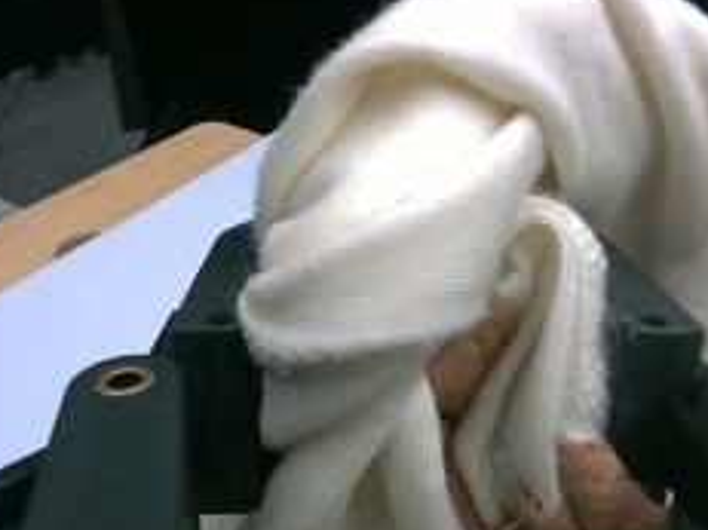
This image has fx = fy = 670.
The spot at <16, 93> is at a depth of 233 cm.
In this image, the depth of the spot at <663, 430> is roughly 8 cm.
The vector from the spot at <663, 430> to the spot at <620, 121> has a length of 4 cm.
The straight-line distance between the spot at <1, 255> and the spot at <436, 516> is 49 cm.
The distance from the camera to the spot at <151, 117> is 156 cm.
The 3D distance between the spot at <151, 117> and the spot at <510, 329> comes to 159 cm.
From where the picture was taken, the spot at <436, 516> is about 8 cm away.
